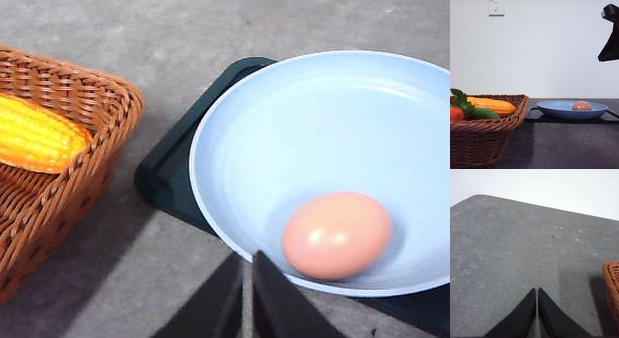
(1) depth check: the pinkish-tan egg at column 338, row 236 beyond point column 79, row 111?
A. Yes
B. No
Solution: B
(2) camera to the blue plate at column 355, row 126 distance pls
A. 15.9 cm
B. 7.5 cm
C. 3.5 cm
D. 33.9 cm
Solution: D
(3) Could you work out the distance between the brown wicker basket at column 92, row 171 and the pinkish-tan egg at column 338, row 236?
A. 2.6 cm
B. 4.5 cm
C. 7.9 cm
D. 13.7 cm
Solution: D
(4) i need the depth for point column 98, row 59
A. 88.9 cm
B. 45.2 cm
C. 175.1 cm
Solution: B
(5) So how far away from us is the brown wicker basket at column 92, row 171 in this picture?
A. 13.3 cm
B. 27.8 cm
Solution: B
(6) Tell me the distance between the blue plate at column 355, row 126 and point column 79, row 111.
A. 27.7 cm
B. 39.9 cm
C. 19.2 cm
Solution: C
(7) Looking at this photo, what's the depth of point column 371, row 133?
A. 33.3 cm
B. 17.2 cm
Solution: A
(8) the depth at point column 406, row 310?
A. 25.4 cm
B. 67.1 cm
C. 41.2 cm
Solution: A
